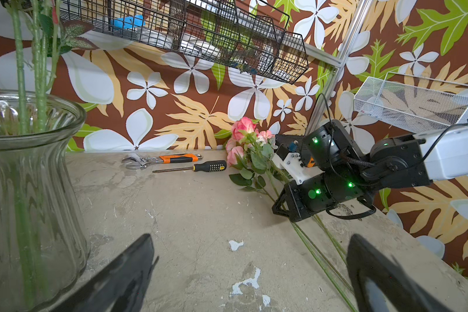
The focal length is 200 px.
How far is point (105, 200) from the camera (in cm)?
37.1
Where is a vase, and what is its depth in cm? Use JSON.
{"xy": [29, 239], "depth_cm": 19.5}
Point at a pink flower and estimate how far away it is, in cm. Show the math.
Pixel: (237, 151)
Edges: (227, 163), (242, 147)
Size in pixels = √((242 − 227)² + (163 − 147)²) = 22 px
Actual size ≈ 6.3 cm
Distance = focal length × actual size / size in pixels = 200 × 6.3 / 22 = 57.3 cm
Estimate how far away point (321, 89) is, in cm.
88.0
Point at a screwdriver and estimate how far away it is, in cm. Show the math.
Pixel: (216, 165)
Edges: (152, 171), (226, 165)
Size in pixels = √((226 − 152)² + (171 − 165)²) = 74 px
Actual size ≈ 18.8 cm
Distance = focal length × actual size / size in pixels = 200 × 18.8 / 74 = 50.8 cm
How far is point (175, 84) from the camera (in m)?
0.545
